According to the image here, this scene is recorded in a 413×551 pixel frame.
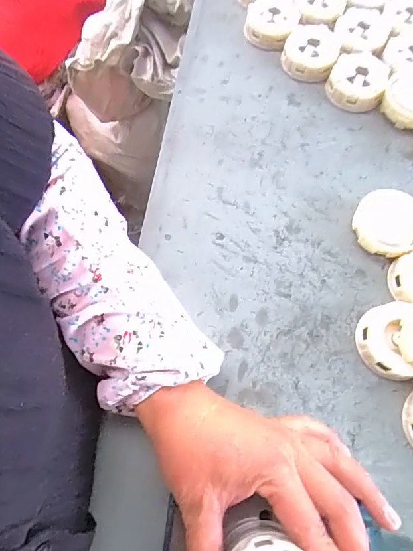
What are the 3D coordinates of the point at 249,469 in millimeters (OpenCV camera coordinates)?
(25, 114, 223)

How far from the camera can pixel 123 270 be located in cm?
27.7

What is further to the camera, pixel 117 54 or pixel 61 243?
pixel 117 54

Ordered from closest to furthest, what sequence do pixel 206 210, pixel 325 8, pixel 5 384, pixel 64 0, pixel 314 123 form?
pixel 5 384 < pixel 206 210 < pixel 314 123 < pixel 325 8 < pixel 64 0

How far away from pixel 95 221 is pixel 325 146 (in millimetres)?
265

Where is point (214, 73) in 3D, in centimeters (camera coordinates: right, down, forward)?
(0.9, -23.0, 43.3)

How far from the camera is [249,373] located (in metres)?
0.322

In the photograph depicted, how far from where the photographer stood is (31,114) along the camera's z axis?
0.240 m

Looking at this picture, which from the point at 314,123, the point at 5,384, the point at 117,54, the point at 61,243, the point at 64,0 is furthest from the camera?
the point at 64,0

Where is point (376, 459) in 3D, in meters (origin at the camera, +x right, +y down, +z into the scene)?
(0.134, 0.146, 0.301)

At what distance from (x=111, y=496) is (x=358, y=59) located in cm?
49.3

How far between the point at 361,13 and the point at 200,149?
267mm

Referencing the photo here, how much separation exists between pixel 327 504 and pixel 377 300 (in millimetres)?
184

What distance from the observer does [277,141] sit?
0.406 m

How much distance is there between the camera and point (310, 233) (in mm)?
372

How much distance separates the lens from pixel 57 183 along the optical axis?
0.269m

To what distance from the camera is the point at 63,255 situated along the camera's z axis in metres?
0.265

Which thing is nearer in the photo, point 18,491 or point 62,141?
point 18,491

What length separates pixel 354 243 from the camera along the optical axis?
367 mm

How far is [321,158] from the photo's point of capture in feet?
1.322

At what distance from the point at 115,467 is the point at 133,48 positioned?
0.520 metres

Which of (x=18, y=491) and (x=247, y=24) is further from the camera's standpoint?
(x=247, y=24)

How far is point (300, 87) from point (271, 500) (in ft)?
1.342
